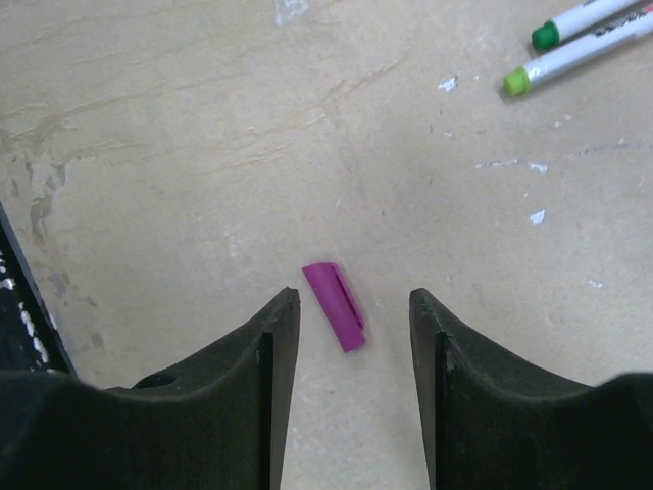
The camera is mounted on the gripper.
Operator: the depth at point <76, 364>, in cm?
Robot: 22.7 centimeters
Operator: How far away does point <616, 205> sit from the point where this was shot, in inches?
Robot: 7.0 inches
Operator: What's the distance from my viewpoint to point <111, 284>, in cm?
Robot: 22.5 centimeters
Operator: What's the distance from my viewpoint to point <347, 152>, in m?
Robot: 0.203 meters
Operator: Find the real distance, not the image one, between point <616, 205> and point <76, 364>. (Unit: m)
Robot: 0.264 meters
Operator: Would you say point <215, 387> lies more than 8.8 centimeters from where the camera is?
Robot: no
